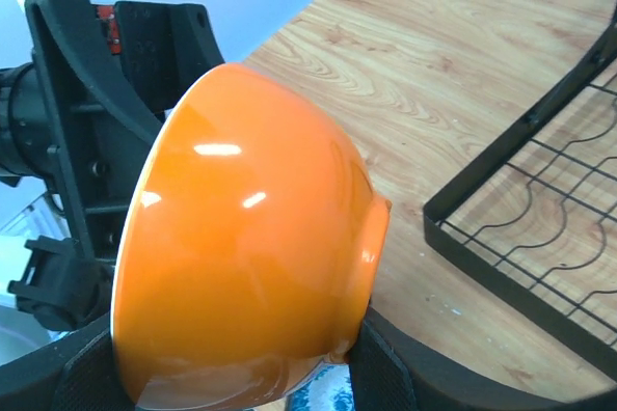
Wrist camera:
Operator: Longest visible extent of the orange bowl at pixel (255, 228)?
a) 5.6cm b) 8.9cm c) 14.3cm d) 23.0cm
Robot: b
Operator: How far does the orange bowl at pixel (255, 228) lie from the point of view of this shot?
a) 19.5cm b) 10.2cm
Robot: b
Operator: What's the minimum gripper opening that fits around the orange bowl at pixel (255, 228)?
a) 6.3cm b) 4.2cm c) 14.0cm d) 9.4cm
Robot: a
